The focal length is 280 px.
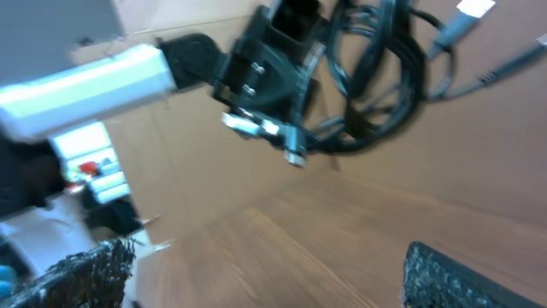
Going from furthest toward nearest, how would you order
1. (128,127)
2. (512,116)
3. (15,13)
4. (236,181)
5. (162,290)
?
(15,13)
(236,181)
(128,127)
(162,290)
(512,116)

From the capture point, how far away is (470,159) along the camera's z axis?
2.089ft

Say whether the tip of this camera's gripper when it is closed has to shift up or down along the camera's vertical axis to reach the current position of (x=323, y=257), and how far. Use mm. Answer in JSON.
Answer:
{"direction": "down", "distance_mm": 210}

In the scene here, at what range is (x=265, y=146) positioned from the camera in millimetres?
1065

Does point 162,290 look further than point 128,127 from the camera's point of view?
No

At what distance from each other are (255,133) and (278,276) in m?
0.475

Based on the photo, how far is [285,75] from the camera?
24.1 centimetres

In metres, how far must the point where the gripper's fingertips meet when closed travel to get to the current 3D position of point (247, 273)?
0.642

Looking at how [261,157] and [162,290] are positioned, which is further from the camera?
[261,157]

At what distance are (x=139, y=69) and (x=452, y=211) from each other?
733 millimetres

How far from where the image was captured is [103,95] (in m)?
0.301

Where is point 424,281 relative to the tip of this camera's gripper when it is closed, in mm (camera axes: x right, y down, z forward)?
(46, 4, -11)

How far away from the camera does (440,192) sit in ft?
2.416

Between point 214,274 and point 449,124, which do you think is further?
point 214,274

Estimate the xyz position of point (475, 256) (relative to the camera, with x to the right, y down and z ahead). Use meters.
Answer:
(0.390, 0.198, 0.526)

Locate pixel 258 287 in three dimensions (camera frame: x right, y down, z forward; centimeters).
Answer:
(-2.9, 30.0, 61.9)

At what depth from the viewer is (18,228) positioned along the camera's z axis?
0.305 m

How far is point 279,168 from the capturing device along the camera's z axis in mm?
1101

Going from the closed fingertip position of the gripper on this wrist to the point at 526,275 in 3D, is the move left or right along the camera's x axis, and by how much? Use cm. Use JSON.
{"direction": "right", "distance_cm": 42.3}

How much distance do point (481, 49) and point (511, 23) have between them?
6.0 centimetres

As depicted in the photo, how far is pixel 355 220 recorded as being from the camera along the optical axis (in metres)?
0.763

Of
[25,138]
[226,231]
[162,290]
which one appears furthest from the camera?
[226,231]

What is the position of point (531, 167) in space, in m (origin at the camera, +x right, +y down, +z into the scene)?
(0.504, 0.028, 0.535)

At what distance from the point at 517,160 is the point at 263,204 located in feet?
2.429

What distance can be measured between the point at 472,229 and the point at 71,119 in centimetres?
74.3

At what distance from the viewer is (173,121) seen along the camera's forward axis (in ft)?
2.985

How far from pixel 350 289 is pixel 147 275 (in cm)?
58.9
